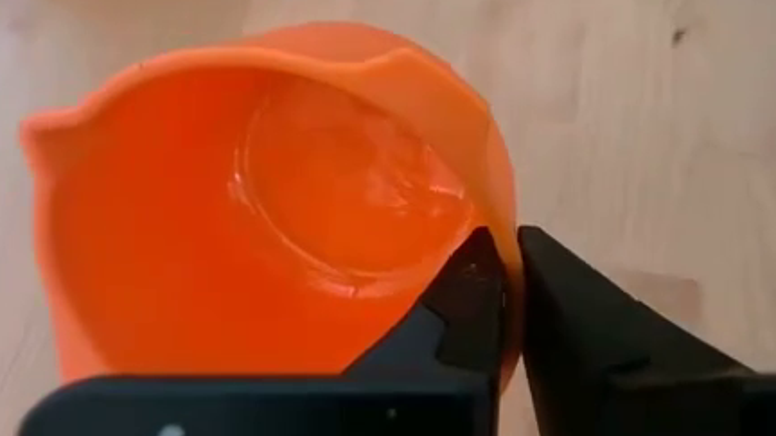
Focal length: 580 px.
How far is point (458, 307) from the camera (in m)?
0.073
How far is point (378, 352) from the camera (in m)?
0.062
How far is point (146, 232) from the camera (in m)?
0.114
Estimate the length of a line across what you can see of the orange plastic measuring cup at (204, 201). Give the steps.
True size ~ 8.0 cm
Edge pixels: (36, 201), (512, 201)
Size in pixels = 512 - 36 = 476 px
